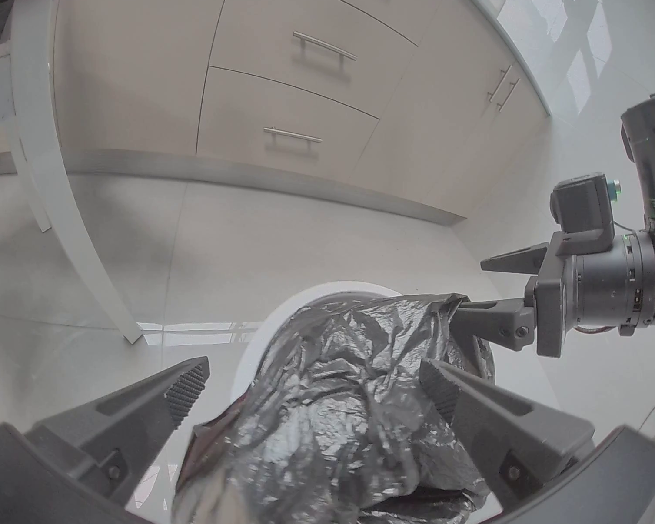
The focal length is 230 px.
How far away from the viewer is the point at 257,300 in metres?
0.439

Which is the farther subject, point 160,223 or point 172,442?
point 160,223

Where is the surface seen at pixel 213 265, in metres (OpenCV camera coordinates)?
(-0.241, 0.008, 0.443)

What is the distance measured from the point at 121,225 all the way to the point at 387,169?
2.538 ft

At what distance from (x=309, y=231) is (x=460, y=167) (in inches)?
26.03

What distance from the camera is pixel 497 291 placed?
37.34 inches

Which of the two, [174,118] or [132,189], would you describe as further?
[132,189]

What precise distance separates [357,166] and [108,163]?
756mm

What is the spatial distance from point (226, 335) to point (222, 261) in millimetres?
169

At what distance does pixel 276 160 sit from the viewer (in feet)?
1.877

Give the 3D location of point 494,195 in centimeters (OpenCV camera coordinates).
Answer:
(83.2, -31.7, 95.0)

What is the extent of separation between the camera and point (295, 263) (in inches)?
21.52

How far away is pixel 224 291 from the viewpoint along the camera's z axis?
0.416 meters

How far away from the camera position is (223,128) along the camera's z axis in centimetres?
45.5

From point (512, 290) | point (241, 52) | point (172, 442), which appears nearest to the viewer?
point (172, 442)

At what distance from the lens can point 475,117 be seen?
24.02 inches

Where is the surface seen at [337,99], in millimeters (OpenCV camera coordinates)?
(31, -402, 481)

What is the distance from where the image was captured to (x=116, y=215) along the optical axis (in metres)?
0.396

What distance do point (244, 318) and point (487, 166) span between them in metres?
1.078

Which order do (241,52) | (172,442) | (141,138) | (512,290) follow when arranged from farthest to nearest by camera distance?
(512,290)
(141,138)
(241,52)
(172,442)

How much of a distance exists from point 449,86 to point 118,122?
0.881 metres

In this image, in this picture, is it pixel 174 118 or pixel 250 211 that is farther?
pixel 250 211

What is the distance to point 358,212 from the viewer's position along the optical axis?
0.851 meters
